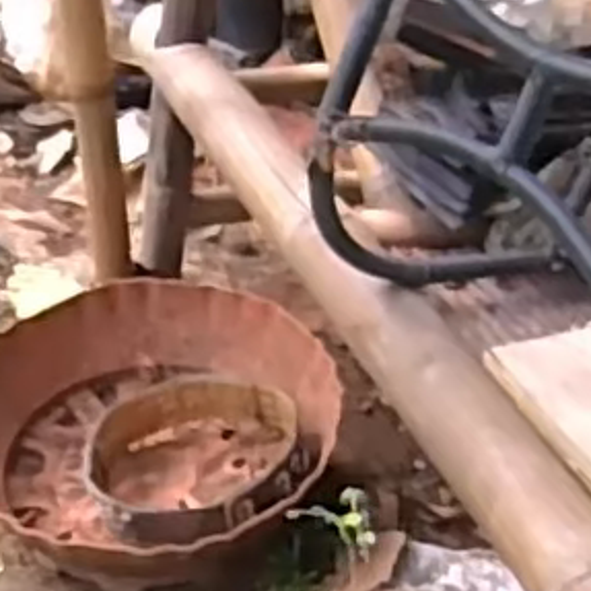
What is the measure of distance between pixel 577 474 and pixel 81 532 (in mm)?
552

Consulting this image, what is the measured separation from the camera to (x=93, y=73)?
4.097ft

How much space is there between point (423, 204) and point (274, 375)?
330mm

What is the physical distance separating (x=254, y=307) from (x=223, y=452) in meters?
0.16

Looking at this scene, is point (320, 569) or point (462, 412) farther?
point (320, 569)

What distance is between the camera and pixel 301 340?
128.7 centimetres

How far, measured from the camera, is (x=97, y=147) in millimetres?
1298

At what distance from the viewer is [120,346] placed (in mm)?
1365

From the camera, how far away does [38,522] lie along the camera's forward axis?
1183 millimetres

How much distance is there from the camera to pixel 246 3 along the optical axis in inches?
88.24

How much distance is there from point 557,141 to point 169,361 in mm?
544

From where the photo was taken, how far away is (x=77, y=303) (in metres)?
1.35

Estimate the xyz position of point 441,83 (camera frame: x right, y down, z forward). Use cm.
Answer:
(13.3, -19.2, 111.8)

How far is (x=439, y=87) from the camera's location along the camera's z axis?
3.661 feet

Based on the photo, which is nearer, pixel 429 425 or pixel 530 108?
pixel 530 108

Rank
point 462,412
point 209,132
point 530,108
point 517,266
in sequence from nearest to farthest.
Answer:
point 530,108
point 462,412
point 517,266
point 209,132

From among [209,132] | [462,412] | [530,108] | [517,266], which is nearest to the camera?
[530,108]

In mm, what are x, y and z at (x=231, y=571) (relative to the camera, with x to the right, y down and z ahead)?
(-60, 262, 1150)

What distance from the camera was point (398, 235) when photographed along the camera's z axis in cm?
107.8

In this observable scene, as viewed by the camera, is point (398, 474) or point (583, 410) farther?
point (398, 474)

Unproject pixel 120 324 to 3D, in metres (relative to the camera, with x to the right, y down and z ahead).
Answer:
(-0.195, 0.032, 1.362)

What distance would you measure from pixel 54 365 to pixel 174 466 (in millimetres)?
174

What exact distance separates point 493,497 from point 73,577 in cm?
50.1
